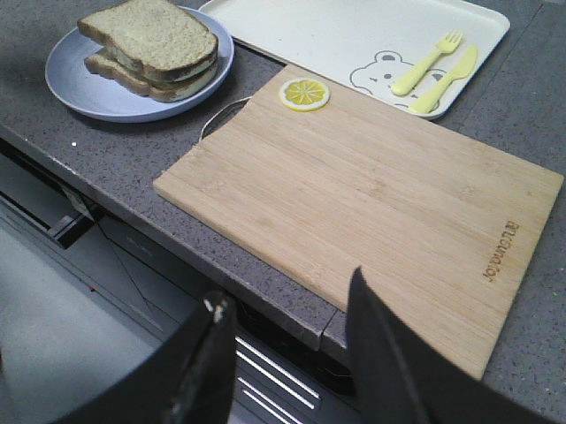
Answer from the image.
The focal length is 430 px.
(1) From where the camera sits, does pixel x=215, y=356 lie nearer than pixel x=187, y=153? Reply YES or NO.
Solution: YES
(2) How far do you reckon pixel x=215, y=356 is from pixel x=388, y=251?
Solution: 30.9 cm
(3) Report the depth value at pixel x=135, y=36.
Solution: 50.6 cm
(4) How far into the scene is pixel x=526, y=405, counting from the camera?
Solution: 32.0 cm
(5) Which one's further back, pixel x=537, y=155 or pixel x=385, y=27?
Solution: pixel x=385, y=27
